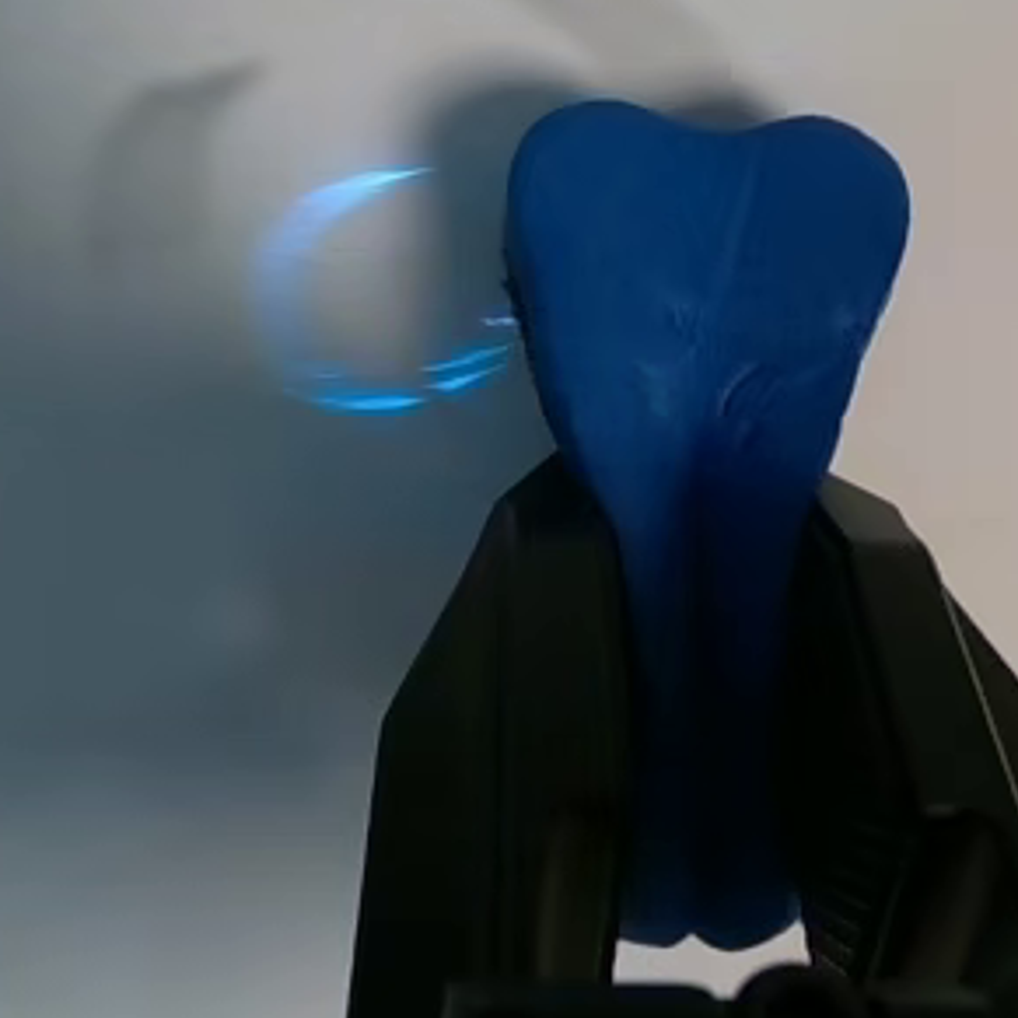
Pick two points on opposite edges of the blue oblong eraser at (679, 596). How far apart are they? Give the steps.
Actual size ≈ 7.2 cm
Opposite edges: (655, 943), (714, 126)
Size in pixels = √((714 − 655)² + (943 − 126)²) = 819 px
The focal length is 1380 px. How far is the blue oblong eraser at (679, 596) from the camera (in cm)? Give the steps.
Depth = focal length × actual size / size in pixels = 1380 × 7.2 / 819 = 12.1 cm
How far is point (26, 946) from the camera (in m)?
0.155
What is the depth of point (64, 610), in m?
0.150
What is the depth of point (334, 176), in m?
0.147
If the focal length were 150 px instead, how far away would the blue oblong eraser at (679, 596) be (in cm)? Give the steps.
Depth = focal length × actual size / size in pixels = 150 × 7.2 / 819 = 1.3 cm
